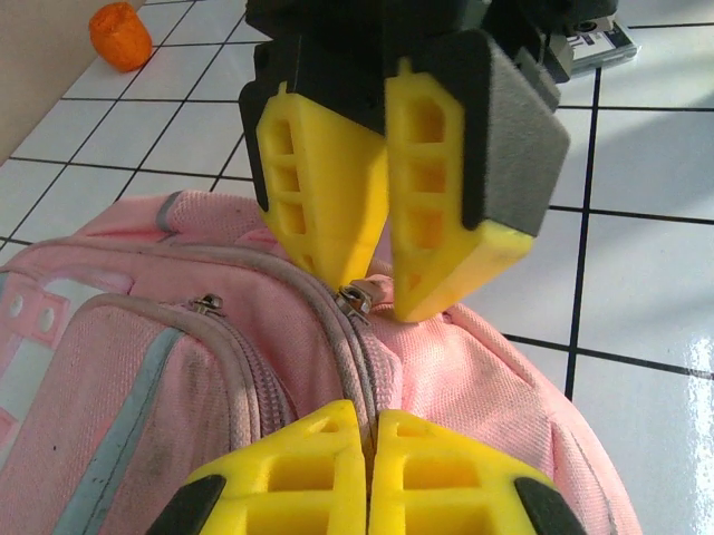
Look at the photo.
depth of point (449, 375)
About 11.8 cm.

depth of point (305, 264)
About 13.6 cm.

depth of point (302, 96)
About 12.0 cm.

depth of point (668, 33)
About 35.8 cm.

